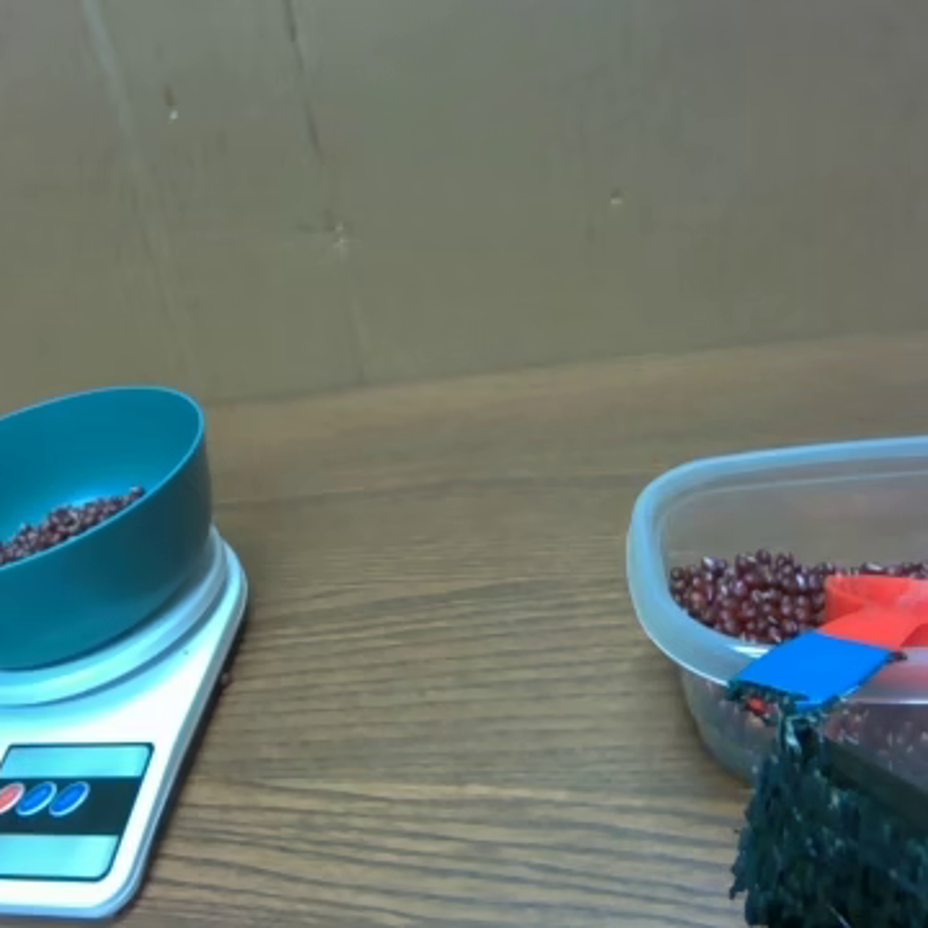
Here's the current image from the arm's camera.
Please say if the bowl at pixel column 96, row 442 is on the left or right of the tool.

left

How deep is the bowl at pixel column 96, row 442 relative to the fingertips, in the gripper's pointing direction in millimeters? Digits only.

339

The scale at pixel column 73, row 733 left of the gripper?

Yes.

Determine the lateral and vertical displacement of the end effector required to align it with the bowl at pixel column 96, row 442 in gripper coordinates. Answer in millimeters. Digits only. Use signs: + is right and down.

-142, 106

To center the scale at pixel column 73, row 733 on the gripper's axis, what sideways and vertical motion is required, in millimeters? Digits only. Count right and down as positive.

-117, 172

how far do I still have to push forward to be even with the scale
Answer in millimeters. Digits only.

191

